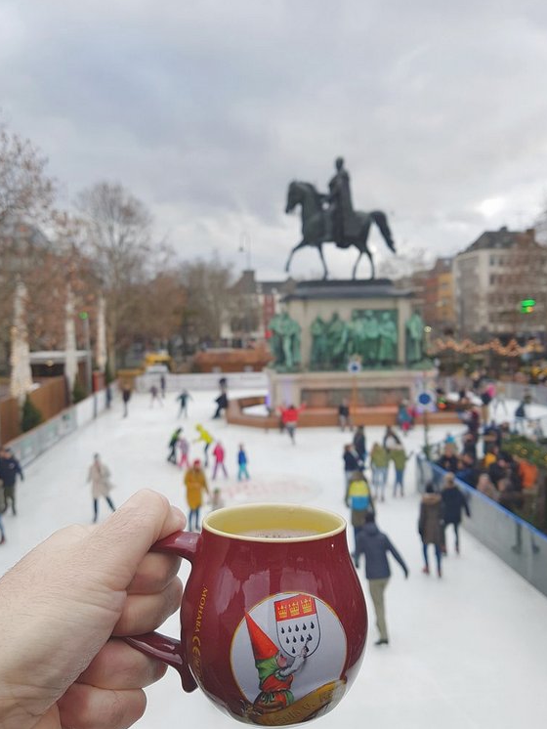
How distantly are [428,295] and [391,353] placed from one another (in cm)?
5131

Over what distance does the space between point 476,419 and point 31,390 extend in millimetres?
15099

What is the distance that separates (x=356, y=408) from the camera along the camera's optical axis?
67.5 feet

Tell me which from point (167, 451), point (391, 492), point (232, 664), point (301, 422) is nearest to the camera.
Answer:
point (232, 664)

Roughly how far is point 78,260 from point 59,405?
5.95 metres

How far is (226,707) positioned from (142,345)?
236 ft

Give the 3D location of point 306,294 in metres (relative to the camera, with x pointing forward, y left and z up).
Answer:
(21.91, -1.22, 2.61)

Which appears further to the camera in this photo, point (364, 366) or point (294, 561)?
point (364, 366)

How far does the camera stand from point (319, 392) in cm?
2124

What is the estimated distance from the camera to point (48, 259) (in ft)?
68.5

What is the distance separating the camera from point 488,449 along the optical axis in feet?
35.6

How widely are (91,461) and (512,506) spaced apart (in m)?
9.72

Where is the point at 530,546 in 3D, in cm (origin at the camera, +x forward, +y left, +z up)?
(693, -304, -216)

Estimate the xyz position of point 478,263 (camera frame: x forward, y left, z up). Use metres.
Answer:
(61.78, -21.46, 10.60)

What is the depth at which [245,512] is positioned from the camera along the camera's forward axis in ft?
5.41

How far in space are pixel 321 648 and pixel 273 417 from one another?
18565 millimetres

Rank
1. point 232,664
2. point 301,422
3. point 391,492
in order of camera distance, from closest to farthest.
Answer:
1. point 232,664
2. point 391,492
3. point 301,422

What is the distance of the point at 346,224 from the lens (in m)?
21.9

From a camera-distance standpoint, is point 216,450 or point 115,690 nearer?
point 115,690

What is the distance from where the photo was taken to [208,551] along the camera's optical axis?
143 cm

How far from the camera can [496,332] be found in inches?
2067

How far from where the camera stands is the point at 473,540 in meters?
8.52

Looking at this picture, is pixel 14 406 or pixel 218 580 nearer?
pixel 218 580
